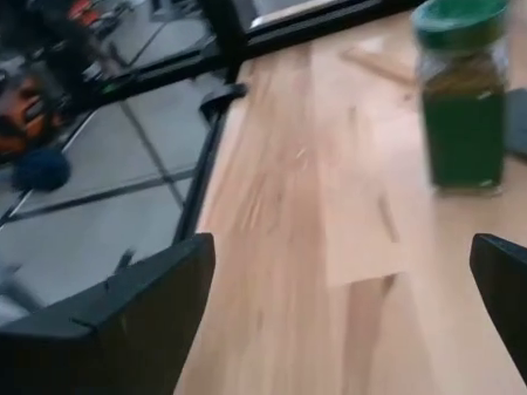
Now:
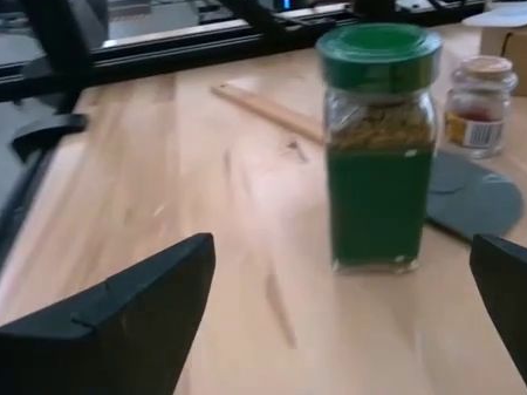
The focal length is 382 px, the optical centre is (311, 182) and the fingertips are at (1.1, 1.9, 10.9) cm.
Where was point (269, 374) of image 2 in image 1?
[378, 261]
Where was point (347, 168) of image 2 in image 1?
[434, 111]
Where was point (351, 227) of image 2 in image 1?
[443, 157]
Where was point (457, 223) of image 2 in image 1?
out of view
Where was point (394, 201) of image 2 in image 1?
[475, 135]
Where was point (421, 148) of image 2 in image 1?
[493, 90]
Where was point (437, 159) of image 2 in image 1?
out of view
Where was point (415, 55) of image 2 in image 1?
[484, 18]
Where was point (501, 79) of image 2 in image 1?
out of view
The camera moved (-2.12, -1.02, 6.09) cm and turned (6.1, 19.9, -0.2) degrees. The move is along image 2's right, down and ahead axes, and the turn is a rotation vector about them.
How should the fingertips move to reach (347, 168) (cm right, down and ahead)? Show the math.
Match in image 1: (434, 111)
Lens distortion: small
Without the rotation = (434, 111) rotated by (-6.1, -19.9, 0.2) degrees = (297, 155)
Shift in x = 297 - 347 = -50 px
Pixels from centre = 297 - 311 = -14 px
Depth = (focal length * move right - pixels from centre * move ahead) / shift = (382 * (-2.12) - (-14) * 6.09) / (-50) = (-809.84 - (-85.26)) / (-50) = -724.58 / (-50) = 14.5 cm
Right of the camera = (x - centre x) * depth / focal length = (347 - 311) * 14.5 / 382 = 1.4 cm
Down from the camera = (y - centre y) * depth / focal length = (168 - 182) * 14.5 / 382 = -0.5 cm
From the fingertips = (right, down, depth) - fingertips = (1.4, -0.5, 14.5) - (1.1, 1.9, 10.9) = (0.3, -2.4, 3.6) cm
Between the fingers? no
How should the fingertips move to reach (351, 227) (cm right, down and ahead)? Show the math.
Match in image 1: (443, 157)
Lens distortion: small
Without the rotation = (443, 157) rotated by (-6.1, -19.9, 0.2) degrees = (305, 199)
Shift in x = 305 - 351 = -46 px
Pixels from centre = 305 - 311 = -6 px
Depth = (focal length * move right - pixels from centre * move ahead) / shift = (382 * (-2.12) - (-6) * 6.09) / (-46) = (-809.84 - (-36.54)) / (-46) = -773.3 / (-46) = 16.8 cm
Right of the camera = (x - centre x) * depth / focal length = (351 - 311) * 16.8 / 382 = 1.8 cm
Down from the camera = (y - centre y) * depth / focal length = (227 - 182) * 16.8 / 382 = 2.0 cm
From the fingertips = (right, down, depth) - fingertips = (1.8, 2.0, 16.8) - (1.1, 1.9, 10.9) = (0.7, 0.1, 5.9) cm
Between the fingers? no
